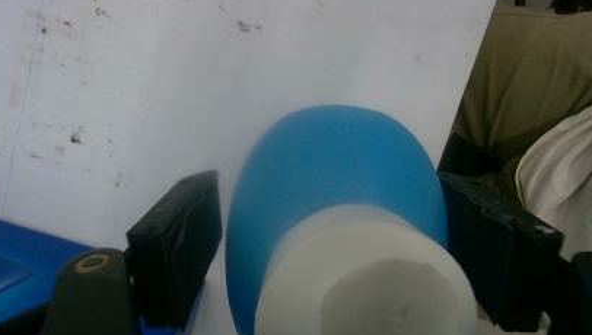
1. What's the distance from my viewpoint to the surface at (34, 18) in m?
I'd estimate 0.215 meters.
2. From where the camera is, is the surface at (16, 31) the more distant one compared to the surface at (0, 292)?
yes
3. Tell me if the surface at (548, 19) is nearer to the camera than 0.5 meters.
yes
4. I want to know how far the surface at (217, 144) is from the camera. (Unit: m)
The depth is 0.227 meters.
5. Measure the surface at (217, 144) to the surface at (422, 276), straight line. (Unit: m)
My estimate is 0.192 meters.
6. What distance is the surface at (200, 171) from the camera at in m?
That's 0.229 meters.
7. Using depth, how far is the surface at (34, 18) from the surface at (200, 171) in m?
They're about 0.152 meters apart.
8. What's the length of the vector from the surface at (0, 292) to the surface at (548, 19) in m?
The distance is about 0.520 meters.
